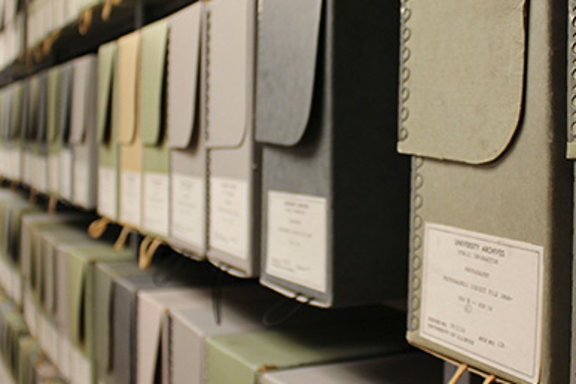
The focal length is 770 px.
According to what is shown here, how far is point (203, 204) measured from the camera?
1.07 m

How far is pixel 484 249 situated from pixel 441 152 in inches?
3.2

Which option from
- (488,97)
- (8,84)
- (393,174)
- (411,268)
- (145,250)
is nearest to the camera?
(488,97)

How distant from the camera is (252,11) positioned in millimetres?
916

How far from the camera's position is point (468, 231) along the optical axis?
55cm

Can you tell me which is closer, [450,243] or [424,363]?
[450,243]

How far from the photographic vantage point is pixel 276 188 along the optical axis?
0.86 m

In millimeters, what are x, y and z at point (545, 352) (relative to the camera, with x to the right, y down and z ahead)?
(165, 103, 484)

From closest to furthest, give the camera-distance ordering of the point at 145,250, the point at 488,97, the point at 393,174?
the point at 488,97, the point at 393,174, the point at 145,250

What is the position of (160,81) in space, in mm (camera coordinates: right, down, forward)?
(-204, -179, 1245)

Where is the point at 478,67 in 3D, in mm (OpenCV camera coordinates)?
(134, -88, 527)

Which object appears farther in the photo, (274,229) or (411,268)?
(274,229)

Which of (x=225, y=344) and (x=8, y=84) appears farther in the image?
(x=8, y=84)

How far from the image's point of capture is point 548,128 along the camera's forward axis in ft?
1.57

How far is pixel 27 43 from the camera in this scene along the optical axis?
2675 mm

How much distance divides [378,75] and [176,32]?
503mm

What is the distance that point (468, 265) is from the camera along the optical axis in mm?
553

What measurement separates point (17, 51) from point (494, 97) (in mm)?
2654

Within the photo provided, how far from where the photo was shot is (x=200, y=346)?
106cm

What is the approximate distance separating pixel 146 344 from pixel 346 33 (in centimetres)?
75

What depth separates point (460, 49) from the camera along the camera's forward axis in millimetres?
543

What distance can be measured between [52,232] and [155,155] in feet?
3.39

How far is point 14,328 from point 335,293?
221 cm
